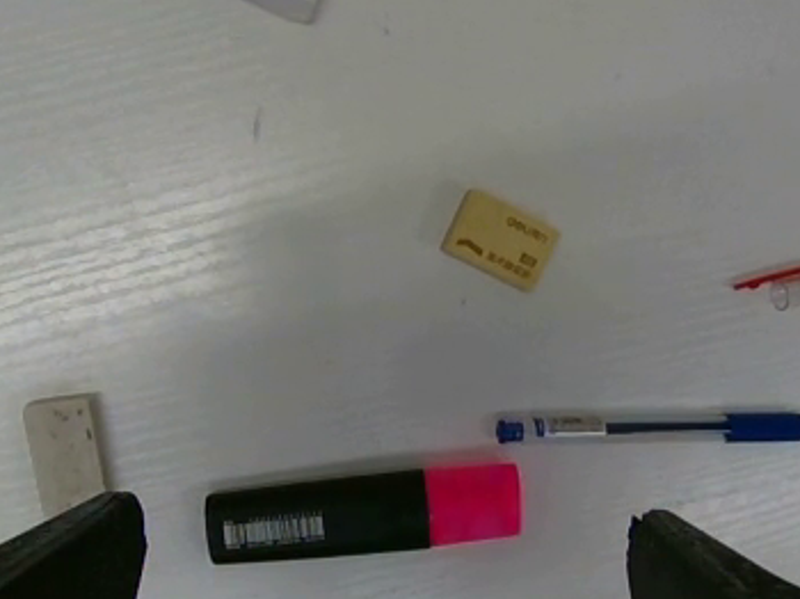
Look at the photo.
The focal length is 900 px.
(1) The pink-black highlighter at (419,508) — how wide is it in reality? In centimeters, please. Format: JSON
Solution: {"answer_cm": 2.7}
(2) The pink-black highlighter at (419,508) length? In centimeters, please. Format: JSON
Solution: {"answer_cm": 10.5}
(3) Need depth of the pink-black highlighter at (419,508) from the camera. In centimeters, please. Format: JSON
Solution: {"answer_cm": 29.8}
